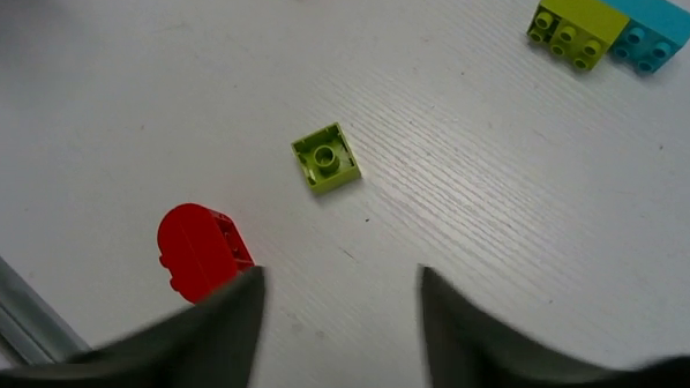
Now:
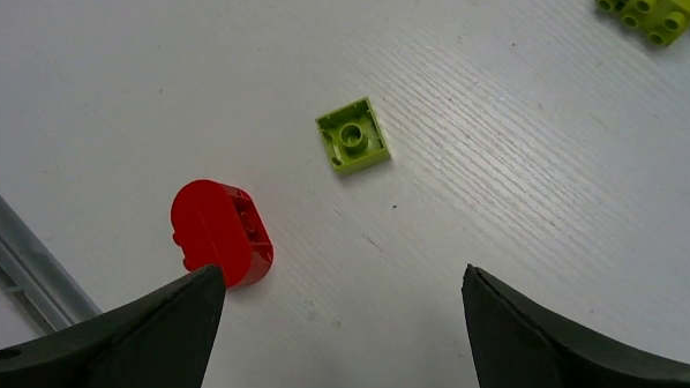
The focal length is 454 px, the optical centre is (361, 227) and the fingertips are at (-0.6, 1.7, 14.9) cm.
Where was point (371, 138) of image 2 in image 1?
[343, 159]
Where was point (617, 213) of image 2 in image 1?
[565, 213]
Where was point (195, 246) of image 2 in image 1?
[182, 266]
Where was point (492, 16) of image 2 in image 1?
[441, 50]
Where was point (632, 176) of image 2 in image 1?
[574, 180]
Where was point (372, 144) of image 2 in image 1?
[343, 164]
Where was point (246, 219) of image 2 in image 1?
[229, 239]
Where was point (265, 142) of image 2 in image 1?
[244, 168]
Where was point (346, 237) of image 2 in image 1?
[324, 250]
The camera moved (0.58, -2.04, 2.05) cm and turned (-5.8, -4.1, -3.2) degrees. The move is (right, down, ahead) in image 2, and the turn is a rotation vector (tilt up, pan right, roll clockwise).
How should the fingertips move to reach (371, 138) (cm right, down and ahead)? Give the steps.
Same point in image 1: (343, 159)
Lens distortion: small
Corrected for the turn = (343, 159) rotated by (5.8, 4.1, 3.2) degrees = (381, 111)
Shift in y = 111 − 138 = -27 px
Pixels from centre = 111 − 227 = -116 px
Depth = (focal length × move down − pixels from centre × move ahead) / shift = (454 × (-2.04) − (-116) × 2.05) / (-27) = (-926.16 − (-237.8)) / (-27) = -688.36 / (-27) = 25.5 cm
Right of the camera = (x − centre x) × depth / focal length = (371 − 361) × 25.5 / 454 = 0.6 cm
Down from the camera = (y − centre y) × depth / focal length = (138 − 227) × 25.5 / 454 = -5.0 cm
From the fingertips = (right, down, depth) − fingertips = (0.6, -5.0, 25.5) − (-0.6, 1.7, 14.9) = (1.2, -6.7, 10.6) cm
Is that point where the fingertips would close? no
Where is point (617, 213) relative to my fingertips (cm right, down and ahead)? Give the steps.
Same point in image 1: (565, 213)
Lens distortion: small
Corrected for the turn = (565, 213) rotated by (5.8, 4.1, 3.2) degrees = (609, 178)
Shift in y = 178 − 213 = -35 px
Pixels from centre = 178 − 227 = -49 px
Depth = (focal length × move down − pixels from centre × move ahead) / shift = (454 × (-2.04) − (-49) × 2.05) / (-35) = (-926.16 − (-100.45)) / (-35) = -825.71 / (-35) = 23.6 cm
Right of the camera ≈ 13.5 cm
Down from the camera ≈ -0.8 cm
From the fingertips = (right, down, depth) − fingertips = (13.5, -0.8, 23.6) − (-0.6, 1.7, 14.9) = (14.1, -2.5, 8.7) cm
Is that point where the fingertips would close? no
